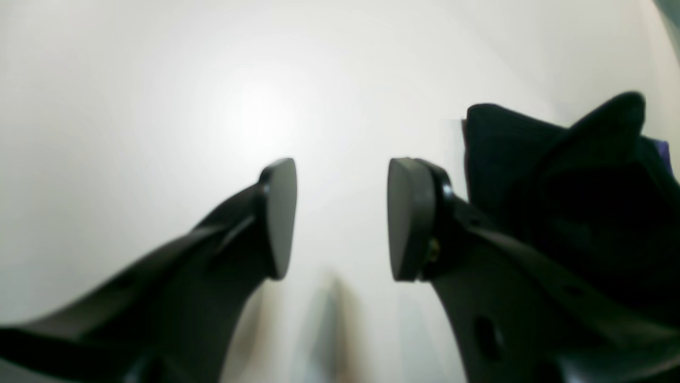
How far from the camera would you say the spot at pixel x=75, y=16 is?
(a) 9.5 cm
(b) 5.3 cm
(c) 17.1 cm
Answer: c
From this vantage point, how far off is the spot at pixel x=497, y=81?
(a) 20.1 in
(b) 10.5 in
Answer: b
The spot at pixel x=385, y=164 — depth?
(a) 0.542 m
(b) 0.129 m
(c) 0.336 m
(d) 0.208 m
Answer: d
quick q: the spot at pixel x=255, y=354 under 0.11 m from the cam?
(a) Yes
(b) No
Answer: b
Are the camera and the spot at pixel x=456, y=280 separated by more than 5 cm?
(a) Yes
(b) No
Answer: a
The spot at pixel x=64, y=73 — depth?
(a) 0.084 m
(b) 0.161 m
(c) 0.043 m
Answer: b
